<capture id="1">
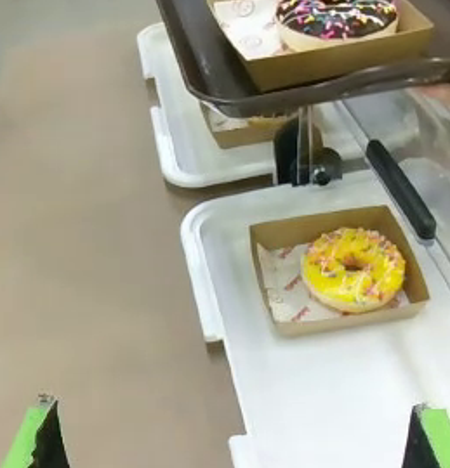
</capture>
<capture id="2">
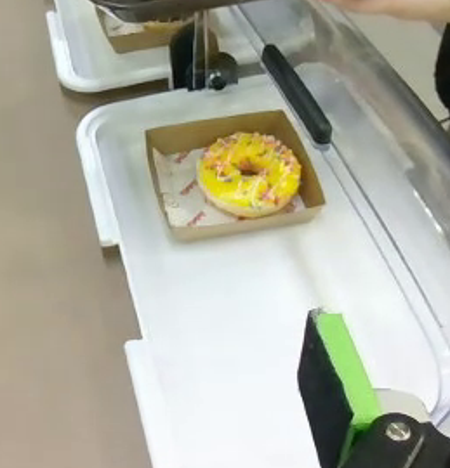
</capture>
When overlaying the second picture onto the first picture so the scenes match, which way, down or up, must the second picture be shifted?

down

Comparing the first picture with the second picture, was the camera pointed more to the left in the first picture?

yes

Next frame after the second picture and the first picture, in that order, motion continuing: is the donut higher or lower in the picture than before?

lower

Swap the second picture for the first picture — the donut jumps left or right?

right

